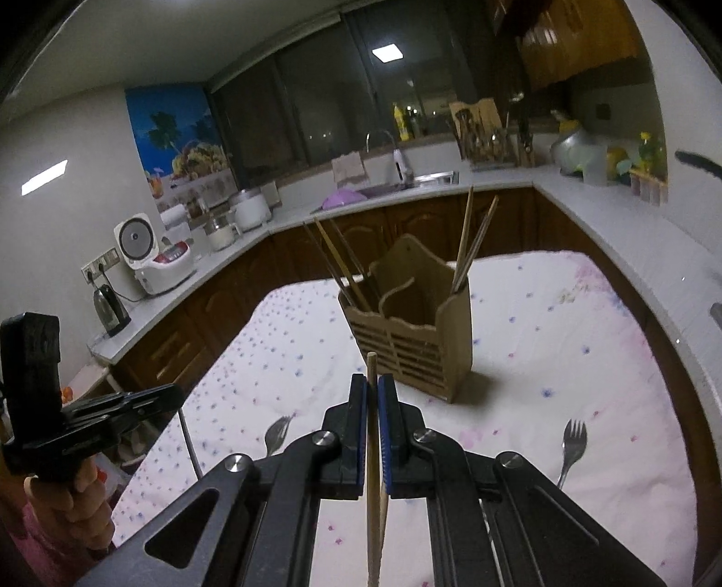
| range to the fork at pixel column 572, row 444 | 20.0cm |
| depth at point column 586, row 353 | 28.6cm |
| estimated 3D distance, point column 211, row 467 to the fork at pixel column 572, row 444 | 46.4cm |
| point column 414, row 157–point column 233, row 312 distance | 137.5cm |
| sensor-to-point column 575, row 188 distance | 76.3cm |
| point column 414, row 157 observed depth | 160.5cm |
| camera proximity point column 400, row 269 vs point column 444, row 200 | point column 400, row 269 |
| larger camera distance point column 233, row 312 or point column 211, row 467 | point column 233, row 312 |
